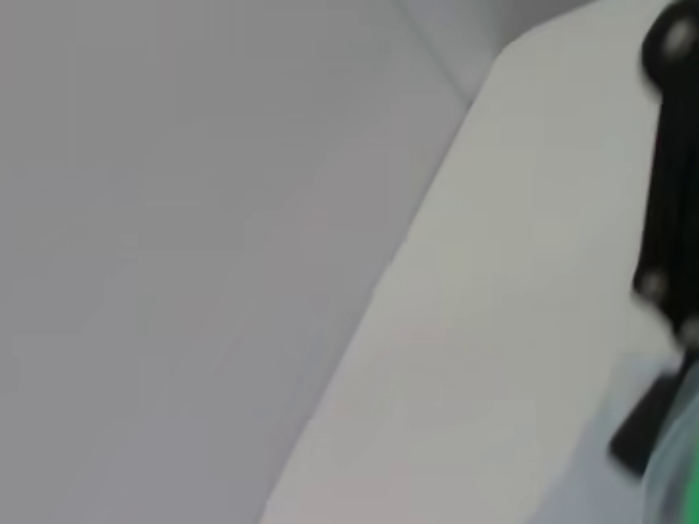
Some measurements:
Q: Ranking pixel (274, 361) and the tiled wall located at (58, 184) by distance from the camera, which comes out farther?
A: Looks like pixel (274, 361).
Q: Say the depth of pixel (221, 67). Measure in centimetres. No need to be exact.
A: Pixel (221, 67) sits about 55 cm away.
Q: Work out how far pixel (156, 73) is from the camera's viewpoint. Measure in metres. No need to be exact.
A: Close to 0.52 m.
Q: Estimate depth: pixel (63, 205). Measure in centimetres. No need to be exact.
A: Estimated at 47 cm.
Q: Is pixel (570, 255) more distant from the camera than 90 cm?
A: no
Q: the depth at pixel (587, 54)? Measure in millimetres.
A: The camera is 670 mm from pixel (587, 54).
